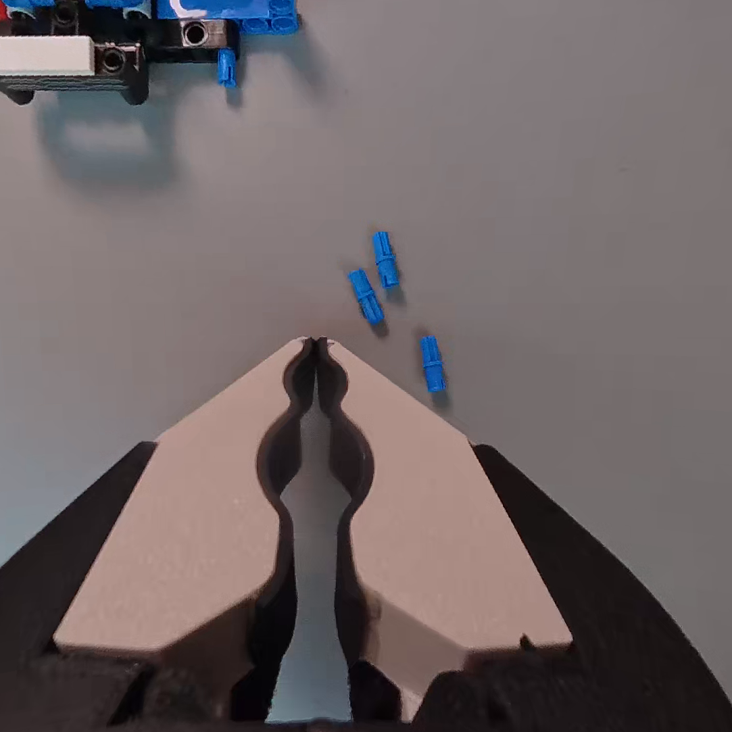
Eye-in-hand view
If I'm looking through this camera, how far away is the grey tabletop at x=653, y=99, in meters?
Approximately 0.166 m.
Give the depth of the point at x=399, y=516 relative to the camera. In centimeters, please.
It's 8.1 cm away.
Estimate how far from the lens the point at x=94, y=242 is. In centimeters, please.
Looks like 15.6 cm.
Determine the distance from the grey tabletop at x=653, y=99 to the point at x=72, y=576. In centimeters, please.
Approximately 18.5 cm.
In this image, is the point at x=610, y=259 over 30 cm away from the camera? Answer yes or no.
no
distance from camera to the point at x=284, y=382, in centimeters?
Estimated at 11.2 cm.
